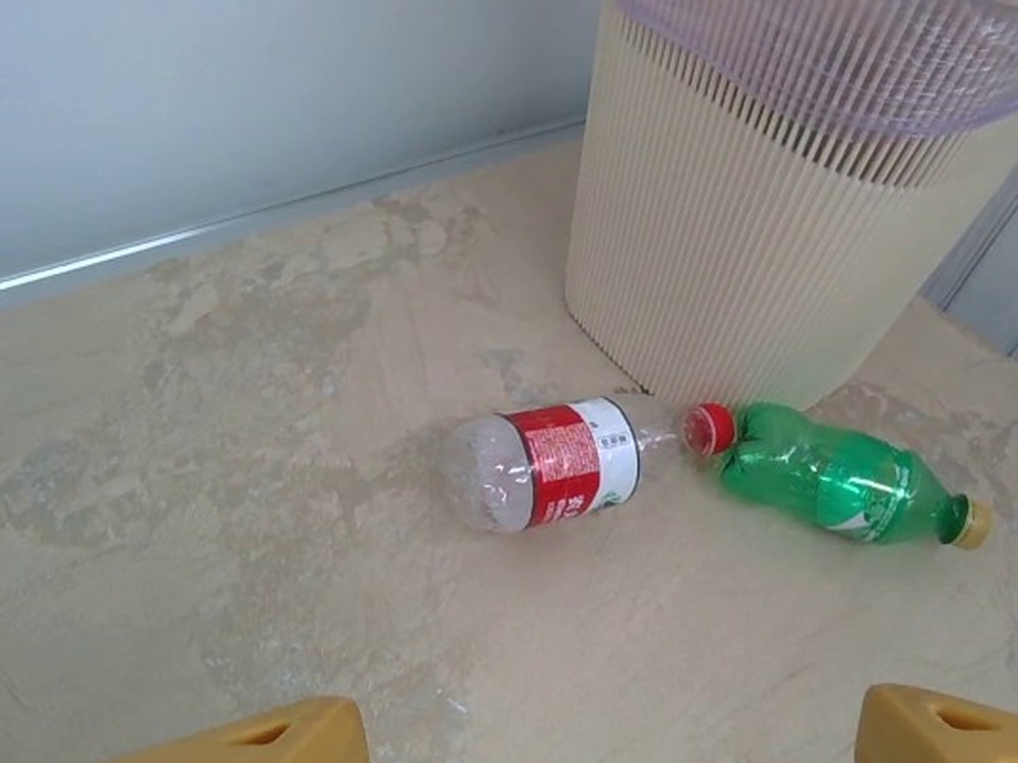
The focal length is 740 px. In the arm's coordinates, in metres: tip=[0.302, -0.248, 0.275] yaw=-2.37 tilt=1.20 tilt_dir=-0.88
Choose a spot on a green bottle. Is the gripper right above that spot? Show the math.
Green bottle: pixel (866, 489)
Spot straight below the gripper: below the image
Gap right in the image ≈ 0.196 m
Gap up in the image ≈ 0.233 m
Image right, in the arm's axes = (cos(yaw), sin(yaw)) = (cos(-2.37), sin(-2.37)) = (-0.717, -0.697)
Image up, in the arm's axes = (-sin(yaw), cos(yaw)) = (0.697, -0.717)
Move = gap right × image right + gap up × image up = 0.196 × (-0.717, -0.697) + 0.233 × (0.697, -0.717) = (0.022, -0.304) m
Target = tip + move = (0.302, -0.248) + (0.022, -0.304) = (0.324, -0.552) m
Length of the move = √(0.022² + (-0.304)²) = 0.305 m
Lined up (within 0.02 m)? 0.305 ≥ 0.02, so no
